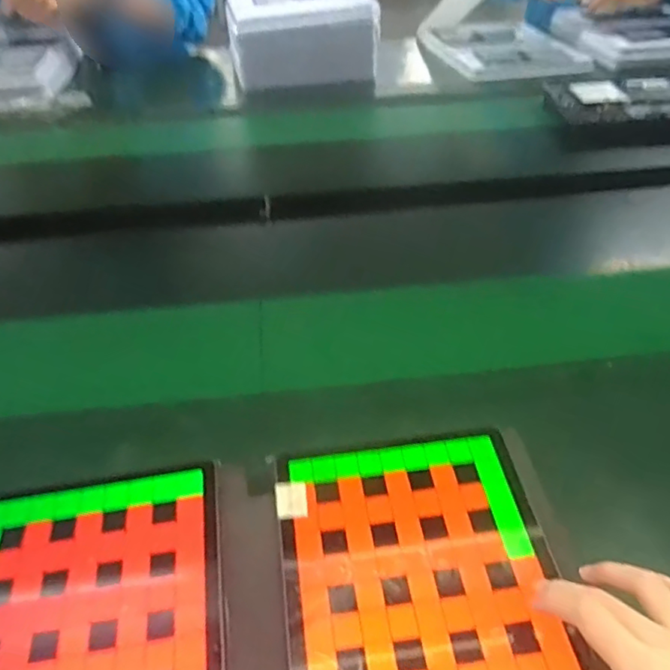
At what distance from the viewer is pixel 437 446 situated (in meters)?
0.411

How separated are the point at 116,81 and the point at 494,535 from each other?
1.227 meters

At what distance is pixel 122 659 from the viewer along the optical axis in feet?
1.031

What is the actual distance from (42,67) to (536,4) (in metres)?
1.038

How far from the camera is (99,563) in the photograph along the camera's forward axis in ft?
1.150

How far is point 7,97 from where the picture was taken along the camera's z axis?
96.7 centimetres

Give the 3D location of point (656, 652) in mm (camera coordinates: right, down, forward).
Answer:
(145, 144, 255)

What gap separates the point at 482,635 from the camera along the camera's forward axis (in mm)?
320

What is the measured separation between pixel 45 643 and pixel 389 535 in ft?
0.687

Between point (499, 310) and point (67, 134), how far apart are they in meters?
0.790

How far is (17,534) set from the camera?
1.218ft

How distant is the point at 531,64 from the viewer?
104.6cm

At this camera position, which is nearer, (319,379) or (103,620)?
(103,620)

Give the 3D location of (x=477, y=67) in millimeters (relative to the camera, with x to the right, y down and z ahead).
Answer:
(256, -478, 1047)

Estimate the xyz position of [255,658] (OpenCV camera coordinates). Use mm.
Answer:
(-44, 181, 315)

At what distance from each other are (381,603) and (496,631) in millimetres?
66

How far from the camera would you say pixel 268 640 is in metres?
0.322

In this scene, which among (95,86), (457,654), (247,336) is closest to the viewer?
(457,654)

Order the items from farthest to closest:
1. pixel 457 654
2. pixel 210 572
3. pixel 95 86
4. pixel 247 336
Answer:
pixel 95 86
pixel 247 336
pixel 210 572
pixel 457 654

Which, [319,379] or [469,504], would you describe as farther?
[319,379]

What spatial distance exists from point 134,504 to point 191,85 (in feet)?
3.795

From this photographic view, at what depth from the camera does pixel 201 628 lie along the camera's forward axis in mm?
325
